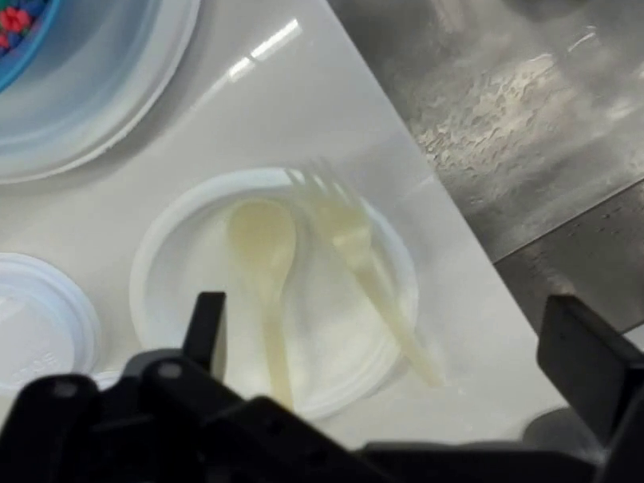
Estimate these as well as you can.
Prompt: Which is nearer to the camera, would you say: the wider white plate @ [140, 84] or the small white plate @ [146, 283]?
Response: the wider white plate

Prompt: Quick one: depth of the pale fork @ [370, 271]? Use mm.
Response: 292 millimetres

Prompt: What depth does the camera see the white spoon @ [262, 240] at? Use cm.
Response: 30.1 centimetres

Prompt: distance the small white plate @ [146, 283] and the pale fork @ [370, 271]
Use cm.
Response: 11.6 centimetres

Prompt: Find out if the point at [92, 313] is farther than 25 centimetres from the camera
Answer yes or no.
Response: yes

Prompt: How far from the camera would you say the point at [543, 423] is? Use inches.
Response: 13.9 inches

